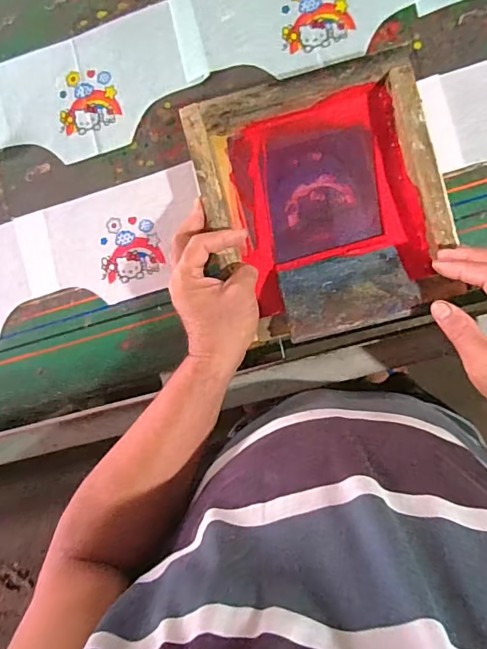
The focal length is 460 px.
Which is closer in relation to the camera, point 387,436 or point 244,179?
point 387,436

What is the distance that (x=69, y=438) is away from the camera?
1.936 ft

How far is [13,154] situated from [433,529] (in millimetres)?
609

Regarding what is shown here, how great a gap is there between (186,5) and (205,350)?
416mm

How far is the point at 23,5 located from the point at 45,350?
0.444 metres

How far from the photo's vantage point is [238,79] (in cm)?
53.7

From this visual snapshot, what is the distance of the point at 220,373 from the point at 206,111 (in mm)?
271

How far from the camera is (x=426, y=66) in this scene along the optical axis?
1.630ft

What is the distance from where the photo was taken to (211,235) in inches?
17.42

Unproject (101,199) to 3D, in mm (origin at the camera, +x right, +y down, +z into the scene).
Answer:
(-175, -153, 561)

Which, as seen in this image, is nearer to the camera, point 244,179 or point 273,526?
point 273,526

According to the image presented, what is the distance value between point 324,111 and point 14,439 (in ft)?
1.819

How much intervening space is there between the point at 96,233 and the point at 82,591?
37.9 centimetres

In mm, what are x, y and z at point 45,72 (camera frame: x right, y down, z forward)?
(-247, -315, 571)

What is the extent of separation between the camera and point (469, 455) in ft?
1.195

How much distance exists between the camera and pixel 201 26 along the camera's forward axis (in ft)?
1.760

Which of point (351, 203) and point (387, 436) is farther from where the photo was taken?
point (351, 203)

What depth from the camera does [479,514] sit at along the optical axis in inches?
11.89

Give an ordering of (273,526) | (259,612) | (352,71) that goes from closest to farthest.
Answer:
(259,612)
(273,526)
(352,71)

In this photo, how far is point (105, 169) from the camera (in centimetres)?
56.3

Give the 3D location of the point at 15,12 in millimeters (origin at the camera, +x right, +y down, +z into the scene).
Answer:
(-295, -403, 589)

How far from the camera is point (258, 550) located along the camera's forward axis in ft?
1.017

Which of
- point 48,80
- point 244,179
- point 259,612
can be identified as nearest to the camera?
point 259,612
